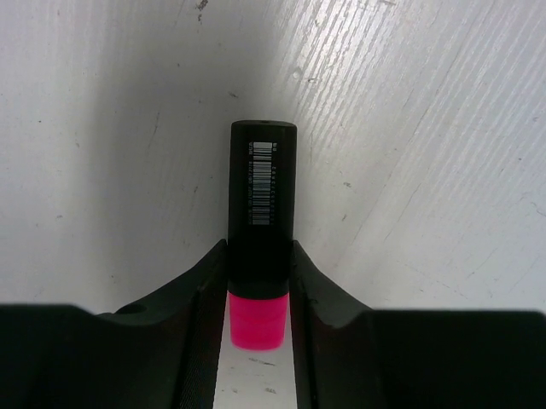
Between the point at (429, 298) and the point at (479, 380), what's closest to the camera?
the point at (479, 380)
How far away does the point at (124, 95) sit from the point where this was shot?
approx. 12.0 centimetres
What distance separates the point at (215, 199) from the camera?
approx. 13.9 centimetres
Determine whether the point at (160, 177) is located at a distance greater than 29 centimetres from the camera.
no
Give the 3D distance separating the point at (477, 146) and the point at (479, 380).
approx. 12.5 centimetres
